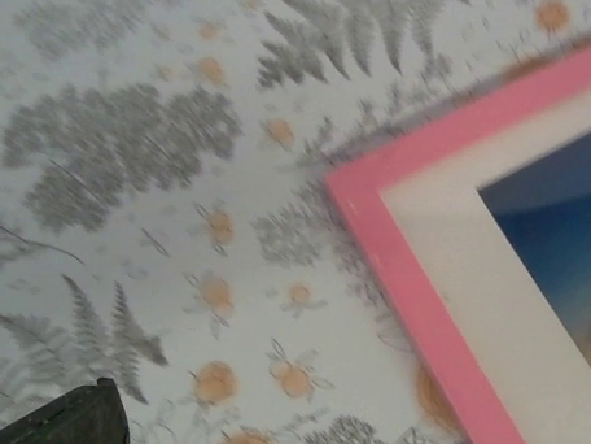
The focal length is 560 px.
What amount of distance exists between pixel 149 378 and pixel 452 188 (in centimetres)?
17.8

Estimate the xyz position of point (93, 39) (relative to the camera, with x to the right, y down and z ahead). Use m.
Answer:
(-0.118, -0.108, 0.347)

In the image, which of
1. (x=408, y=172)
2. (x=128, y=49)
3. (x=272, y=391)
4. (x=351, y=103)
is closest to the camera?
(x=272, y=391)

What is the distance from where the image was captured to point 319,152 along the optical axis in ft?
1.01

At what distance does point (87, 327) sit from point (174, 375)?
0.05 metres

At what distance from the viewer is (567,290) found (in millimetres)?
263

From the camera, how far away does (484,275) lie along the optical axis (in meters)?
0.28

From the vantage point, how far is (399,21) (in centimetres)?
33.1

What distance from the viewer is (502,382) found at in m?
0.26

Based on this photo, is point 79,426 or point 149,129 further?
point 149,129

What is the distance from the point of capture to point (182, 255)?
0.977ft

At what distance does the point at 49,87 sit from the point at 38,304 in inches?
4.92

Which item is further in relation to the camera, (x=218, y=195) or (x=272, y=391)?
(x=218, y=195)

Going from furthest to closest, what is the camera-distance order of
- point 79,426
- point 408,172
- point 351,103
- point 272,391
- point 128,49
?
point 128,49 > point 351,103 > point 408,172 > point 272,391 > point 79,426

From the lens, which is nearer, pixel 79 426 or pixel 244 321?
pixel 79 426

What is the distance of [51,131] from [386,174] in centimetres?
18.7

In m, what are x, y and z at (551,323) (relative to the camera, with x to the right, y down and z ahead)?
(0.127, 0.051, 0.265)

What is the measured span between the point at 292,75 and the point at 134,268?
136mm

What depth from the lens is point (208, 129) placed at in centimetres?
32.0

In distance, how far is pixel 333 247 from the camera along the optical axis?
0.952 feet

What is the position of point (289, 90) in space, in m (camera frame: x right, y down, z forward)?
(-0.002, -0.075, 0.323)

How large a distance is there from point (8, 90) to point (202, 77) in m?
0.11

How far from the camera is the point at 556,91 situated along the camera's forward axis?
0.994 feet
